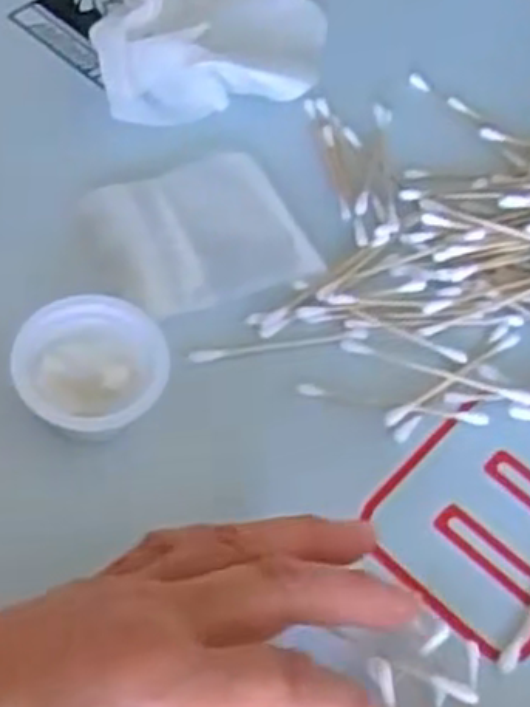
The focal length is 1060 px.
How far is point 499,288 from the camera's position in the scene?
442mm

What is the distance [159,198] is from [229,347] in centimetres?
7.4

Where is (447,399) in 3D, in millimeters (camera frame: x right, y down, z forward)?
(68, 17, 414)

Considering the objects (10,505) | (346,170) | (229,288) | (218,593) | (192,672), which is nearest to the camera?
(192,672)

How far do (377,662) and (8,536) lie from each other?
130 mm

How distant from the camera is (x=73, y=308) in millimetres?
379

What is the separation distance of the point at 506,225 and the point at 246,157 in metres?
0.113

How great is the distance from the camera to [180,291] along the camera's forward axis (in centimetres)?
41.7

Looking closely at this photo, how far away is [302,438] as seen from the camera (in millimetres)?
402

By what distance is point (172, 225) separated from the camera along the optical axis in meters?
0.432

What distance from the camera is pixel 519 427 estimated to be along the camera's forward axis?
0.412 meters

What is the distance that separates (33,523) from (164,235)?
5.04 inches

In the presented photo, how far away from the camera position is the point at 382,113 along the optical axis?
0.486 metres

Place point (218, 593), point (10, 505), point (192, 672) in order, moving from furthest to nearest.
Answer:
point (10, 505), point (218, 593), point (192, 672)

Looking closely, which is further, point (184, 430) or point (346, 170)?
point (346, 170)

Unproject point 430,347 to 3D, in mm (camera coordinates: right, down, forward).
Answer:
(64, -3, 427)

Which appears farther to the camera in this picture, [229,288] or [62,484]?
[229,288]

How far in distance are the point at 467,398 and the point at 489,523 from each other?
0.049m

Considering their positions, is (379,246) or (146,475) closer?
(146,475)

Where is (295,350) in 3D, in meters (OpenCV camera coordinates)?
(0.012, -0.002, 0.417)

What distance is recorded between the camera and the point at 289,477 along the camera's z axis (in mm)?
396

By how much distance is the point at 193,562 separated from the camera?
1.032 ft

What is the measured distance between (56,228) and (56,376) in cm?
7.8
